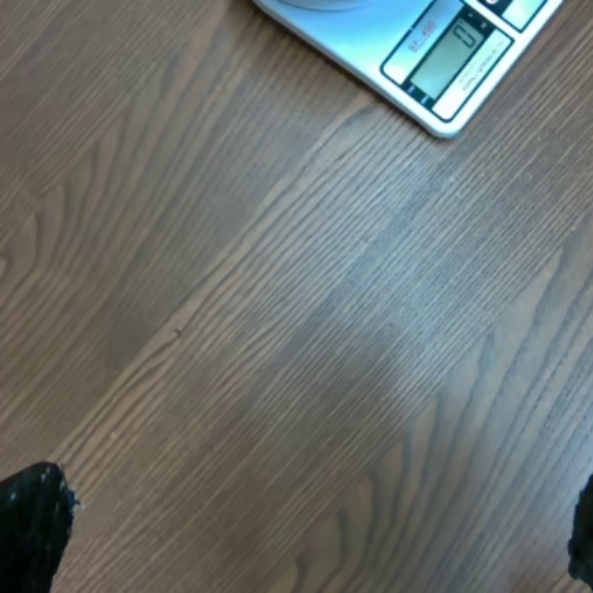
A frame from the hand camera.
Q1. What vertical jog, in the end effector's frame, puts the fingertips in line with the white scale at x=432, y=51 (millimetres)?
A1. Up by 64 millimetres.

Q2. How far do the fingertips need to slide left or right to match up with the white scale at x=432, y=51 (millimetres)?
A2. Right by 64 millimetres.

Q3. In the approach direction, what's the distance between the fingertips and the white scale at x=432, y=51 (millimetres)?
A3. 293 millimetres.

